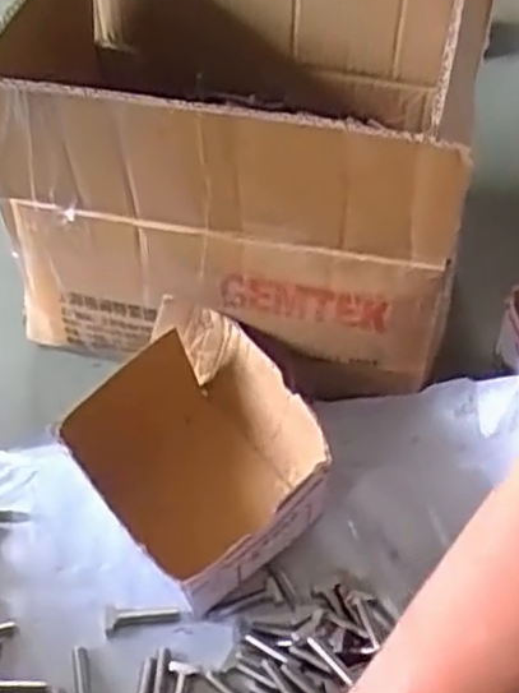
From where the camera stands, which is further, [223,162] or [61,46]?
[61,46]

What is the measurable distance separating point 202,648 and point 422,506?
20.4 cm

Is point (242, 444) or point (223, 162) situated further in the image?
point (242, 444)

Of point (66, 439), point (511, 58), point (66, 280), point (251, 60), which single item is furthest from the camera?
point (511, 58)

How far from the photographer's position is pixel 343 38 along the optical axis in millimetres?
718

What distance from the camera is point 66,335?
0.73m

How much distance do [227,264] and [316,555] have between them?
0.742 feet

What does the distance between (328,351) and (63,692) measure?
31.5 centimetres

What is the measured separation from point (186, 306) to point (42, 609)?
0.818 ft

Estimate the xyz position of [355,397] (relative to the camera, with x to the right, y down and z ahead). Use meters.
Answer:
(0.080, 0.043, 0.710)

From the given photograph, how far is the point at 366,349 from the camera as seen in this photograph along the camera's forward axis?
2.156ft

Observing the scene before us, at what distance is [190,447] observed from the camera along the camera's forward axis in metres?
0.69

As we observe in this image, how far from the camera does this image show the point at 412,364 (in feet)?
2.18

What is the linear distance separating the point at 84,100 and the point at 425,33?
1.010ft

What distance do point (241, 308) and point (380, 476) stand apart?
17.5 cm

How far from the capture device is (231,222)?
605mm

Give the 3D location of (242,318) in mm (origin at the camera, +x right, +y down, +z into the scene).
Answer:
(-13, -21, 658)

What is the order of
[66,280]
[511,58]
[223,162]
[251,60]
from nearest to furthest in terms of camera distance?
[223,162]
[66,280]
[251,60]
[511,58]

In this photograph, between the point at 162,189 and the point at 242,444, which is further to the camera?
the point at 242,444

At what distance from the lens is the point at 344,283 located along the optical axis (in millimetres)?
613

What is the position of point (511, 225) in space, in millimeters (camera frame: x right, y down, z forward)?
(256, -121, 878)

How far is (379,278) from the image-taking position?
1.977 ft

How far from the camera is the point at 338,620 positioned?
1.910 ft
